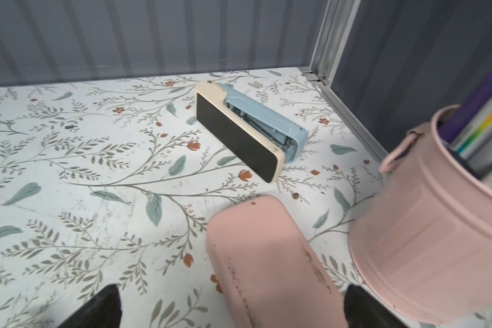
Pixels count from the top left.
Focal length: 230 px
TCP to the blue stapler along tool axis:
6.8 inches
Image-frame vertical shift to point the jaws at the blue stapler:
up
lateral move to align with the flat pink case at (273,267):
right 1.0 inches
the blue stapler left-right offset from the gripper axis:
right 0.4 inches
fingertips to the flat pink case along approach axis:
2.0 inches
